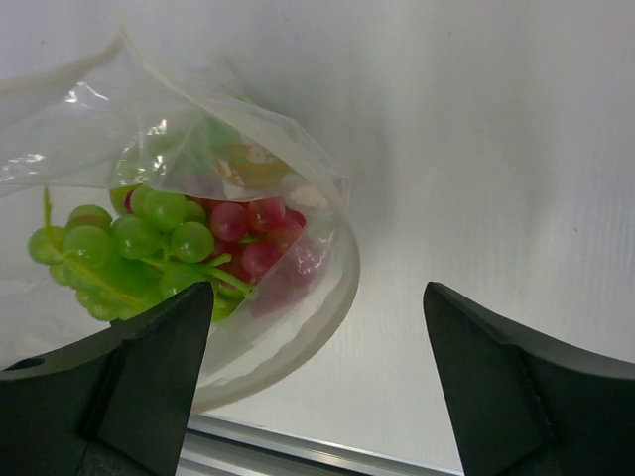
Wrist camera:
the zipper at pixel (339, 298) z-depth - 279 mm
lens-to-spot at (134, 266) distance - 186 mm
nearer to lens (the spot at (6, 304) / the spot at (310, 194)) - The spot at (310, 194)
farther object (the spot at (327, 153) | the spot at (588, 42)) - The spot at (327, 153)
